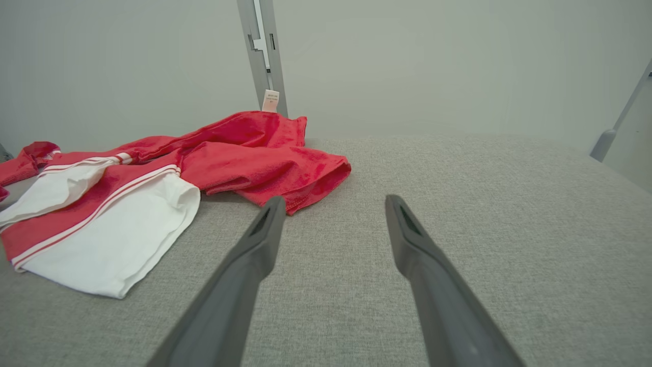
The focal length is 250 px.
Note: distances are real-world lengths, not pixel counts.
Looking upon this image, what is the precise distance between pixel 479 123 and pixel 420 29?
0.998 feet

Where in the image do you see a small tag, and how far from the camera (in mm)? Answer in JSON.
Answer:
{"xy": [270, 100], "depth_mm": 381}

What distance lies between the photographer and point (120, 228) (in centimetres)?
23.6

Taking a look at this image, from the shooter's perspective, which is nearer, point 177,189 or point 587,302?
point 587,302

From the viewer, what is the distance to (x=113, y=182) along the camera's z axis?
0.911 feet

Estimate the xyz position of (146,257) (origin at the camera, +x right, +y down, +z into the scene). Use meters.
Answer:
(-0.153, 0.063, 0.211)

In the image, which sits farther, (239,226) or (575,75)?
(575,75)

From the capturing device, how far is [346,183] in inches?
11.51

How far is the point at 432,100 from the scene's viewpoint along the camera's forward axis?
673mm

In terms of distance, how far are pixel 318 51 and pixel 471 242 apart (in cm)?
57.8

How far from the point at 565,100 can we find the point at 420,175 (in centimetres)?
65.8

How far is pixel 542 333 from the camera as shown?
155mm

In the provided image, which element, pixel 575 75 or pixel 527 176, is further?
pixel 575 75

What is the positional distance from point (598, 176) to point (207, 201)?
46.0 cm

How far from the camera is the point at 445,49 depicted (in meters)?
0.60

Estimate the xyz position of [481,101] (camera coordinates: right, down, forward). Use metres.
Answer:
(0.412, -0.218, 0.665)

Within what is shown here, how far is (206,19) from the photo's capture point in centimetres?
59.6

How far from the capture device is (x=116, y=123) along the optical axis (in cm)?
76.2

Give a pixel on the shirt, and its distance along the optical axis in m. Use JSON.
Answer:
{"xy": [127, 193], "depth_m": 0.261}
